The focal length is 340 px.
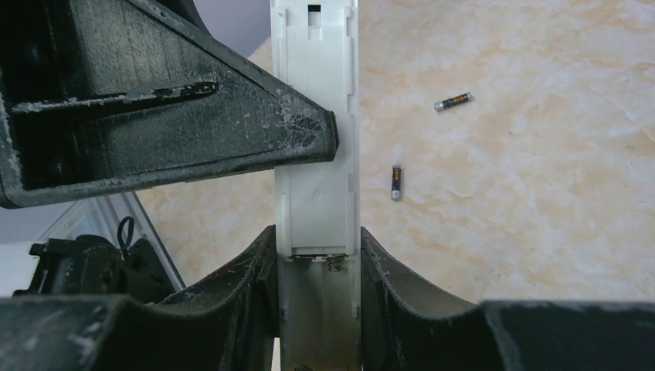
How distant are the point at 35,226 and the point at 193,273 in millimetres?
367

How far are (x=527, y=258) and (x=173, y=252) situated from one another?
0.439m

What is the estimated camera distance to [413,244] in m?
0.349

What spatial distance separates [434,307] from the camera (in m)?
0.066

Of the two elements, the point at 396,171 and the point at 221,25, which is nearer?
the point at 396,171

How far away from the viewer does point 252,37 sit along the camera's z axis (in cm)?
64.6

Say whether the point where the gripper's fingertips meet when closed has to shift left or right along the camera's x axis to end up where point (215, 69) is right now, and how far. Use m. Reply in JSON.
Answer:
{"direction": "left", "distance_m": 0.029}

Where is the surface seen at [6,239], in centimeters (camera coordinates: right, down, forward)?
(-54.8, 8.8, 56.4)

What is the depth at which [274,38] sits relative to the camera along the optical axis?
10.8cm

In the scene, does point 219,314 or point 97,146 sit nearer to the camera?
point 219,314

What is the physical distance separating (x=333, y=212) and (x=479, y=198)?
0.279 meters

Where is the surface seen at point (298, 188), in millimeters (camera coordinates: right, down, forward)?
(-10, 0, 110)

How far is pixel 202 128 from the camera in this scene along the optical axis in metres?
0.098

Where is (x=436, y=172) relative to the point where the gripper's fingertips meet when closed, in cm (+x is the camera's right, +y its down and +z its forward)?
(12.5, -3.7, 22.5)

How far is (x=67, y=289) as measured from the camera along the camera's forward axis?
0.318 m

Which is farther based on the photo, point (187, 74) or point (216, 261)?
point (216, 261)

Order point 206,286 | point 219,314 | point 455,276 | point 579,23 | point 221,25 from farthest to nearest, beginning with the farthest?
1. point 221,25
2. point 579,23
3. point 455,276
4. point 206,286
5. point 219,314

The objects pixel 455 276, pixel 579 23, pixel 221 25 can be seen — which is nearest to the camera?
pixel 455 276

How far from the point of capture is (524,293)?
0.960 ft

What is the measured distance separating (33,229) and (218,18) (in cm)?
49.6

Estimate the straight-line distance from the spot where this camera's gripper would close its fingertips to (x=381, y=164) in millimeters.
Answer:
270

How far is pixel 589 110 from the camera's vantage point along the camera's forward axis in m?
0.338

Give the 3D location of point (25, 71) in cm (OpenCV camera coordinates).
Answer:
(-8.2, -3.2, 9.0)

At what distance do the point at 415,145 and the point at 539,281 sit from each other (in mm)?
190

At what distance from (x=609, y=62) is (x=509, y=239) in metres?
0.227

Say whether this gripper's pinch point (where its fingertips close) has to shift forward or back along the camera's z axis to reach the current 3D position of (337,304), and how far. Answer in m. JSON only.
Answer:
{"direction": "back", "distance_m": 0.035}

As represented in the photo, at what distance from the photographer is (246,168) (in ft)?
0.328
